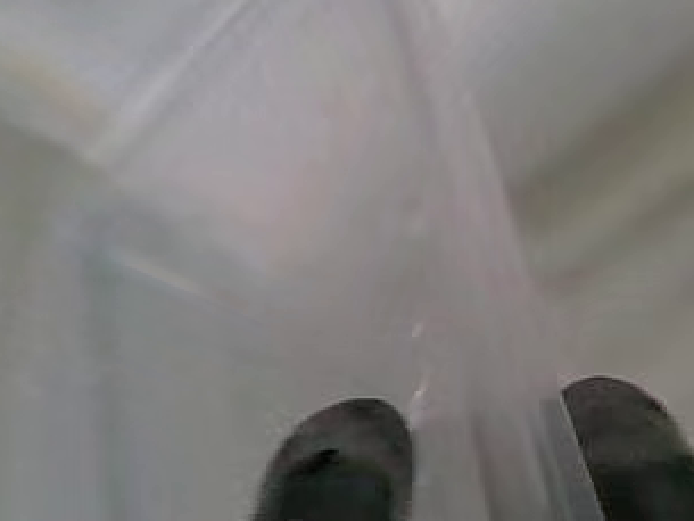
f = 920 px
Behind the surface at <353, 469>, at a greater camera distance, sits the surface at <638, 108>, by 267 millimeters.
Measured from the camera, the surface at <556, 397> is 86 millimeters away.
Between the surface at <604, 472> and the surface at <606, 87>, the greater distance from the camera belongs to the surface at <606, 87>.
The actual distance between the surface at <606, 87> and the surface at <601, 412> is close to 275 millimeters.
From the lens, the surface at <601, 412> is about 82 millimeters away.
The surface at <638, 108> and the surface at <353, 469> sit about 296 millimeters from each other.
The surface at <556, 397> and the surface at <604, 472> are 13 millimeters apart.
